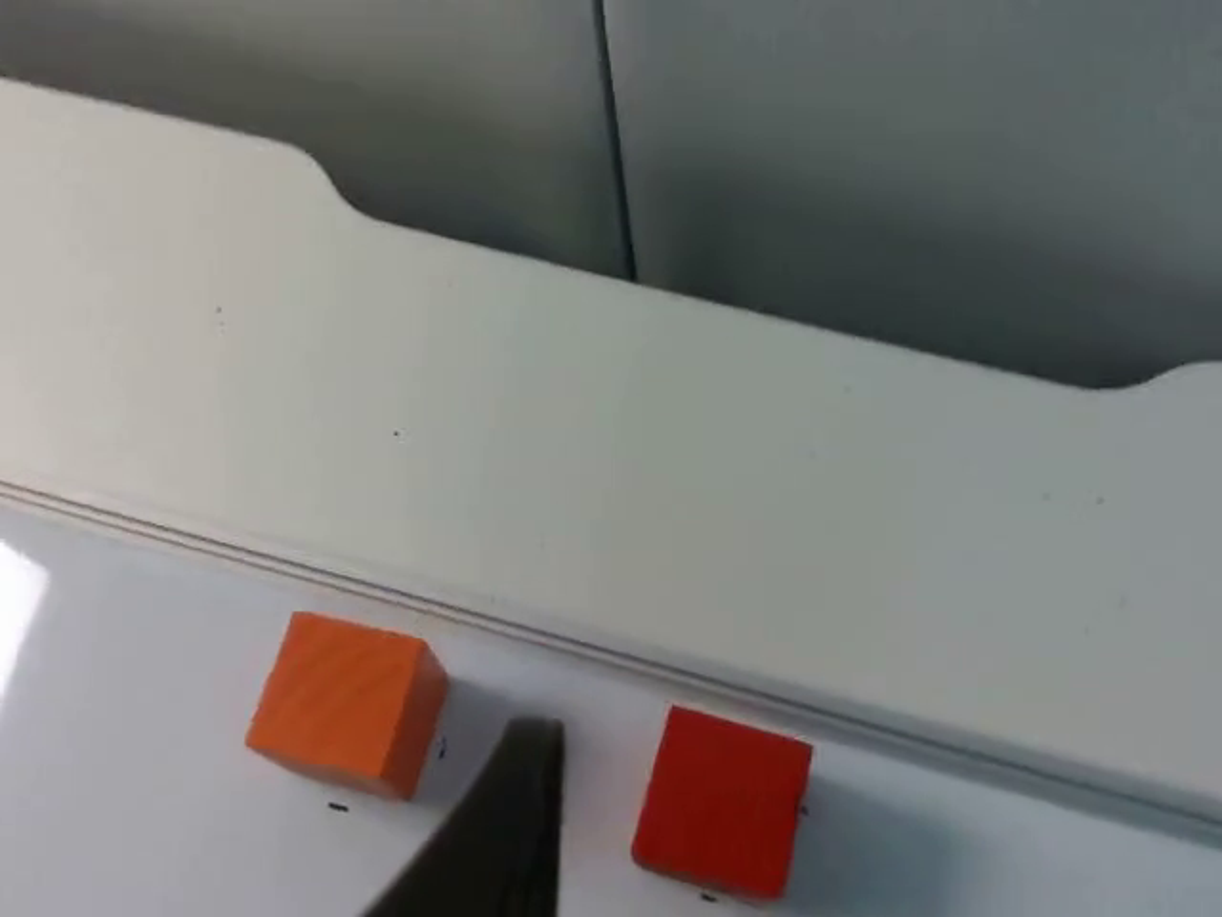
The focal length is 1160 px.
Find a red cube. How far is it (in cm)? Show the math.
Location: (728, 784)
Edges: (650, 785), (794, 824)
Size in the image = sqrt((794 - 650)**2 + (824 - 785)**2) = 149 px
Physical size ~ 4.6 cm
Depth = focal length * physical size / size in the image = 1160 * 4.6 / 149 = 35.8 cm
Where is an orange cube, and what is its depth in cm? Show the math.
Location: (354, 692)
Edges: (268, 678), (434, 728)
Size in the image = sqrt((434 - 268)**2 + (728 - 678)**2) = 173 px
Physical size ~ 6.3 cm
Depth = focal length * physical size / size in the image = 1160 * 6.3 / 173 = 42.2 cm
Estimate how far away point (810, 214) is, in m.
0.53
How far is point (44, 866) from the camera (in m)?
0.43
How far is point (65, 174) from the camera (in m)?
0.57
